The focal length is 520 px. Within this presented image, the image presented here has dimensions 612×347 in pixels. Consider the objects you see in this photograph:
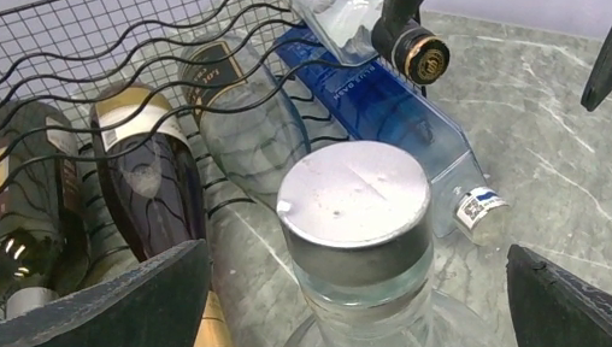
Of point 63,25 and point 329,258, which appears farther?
point 63,25

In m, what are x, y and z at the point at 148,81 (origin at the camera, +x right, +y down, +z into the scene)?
(-0.148, -0.088, 0.529)

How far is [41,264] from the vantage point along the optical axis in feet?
1.207

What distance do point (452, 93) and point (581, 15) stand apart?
225mm

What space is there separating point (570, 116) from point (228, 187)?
324mm

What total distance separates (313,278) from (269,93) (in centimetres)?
32.9

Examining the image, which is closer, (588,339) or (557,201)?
(588,339)

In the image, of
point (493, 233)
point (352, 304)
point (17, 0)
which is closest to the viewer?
point (352, 304)

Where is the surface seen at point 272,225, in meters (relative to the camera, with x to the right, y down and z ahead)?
(-0.026, 0.044, 0.437)

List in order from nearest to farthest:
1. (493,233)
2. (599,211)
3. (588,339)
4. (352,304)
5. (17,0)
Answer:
(588,339) < (352,304) < (493,233) < (599,211) < (17,0)

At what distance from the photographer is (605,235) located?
1.183ft

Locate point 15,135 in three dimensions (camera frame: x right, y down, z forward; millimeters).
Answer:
(-232, -30, 456)

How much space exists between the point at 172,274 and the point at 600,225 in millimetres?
352

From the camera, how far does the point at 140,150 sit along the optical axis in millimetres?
415

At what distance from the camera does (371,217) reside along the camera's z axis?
10.1 centimetres

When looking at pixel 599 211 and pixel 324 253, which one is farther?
pixel 599 211

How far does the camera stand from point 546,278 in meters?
0.108

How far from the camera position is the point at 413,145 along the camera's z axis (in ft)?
1.205

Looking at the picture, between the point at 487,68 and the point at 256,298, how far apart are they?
34.9cm

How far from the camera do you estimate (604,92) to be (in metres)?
0.179

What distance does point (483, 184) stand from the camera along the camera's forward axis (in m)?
0.340

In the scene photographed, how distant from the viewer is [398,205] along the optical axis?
0.103 metres

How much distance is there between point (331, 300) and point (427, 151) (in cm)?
25.9
